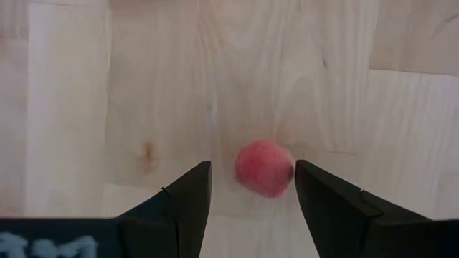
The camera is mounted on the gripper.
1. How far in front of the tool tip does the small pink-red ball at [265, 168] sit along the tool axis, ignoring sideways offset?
About 1.0 centimetres.
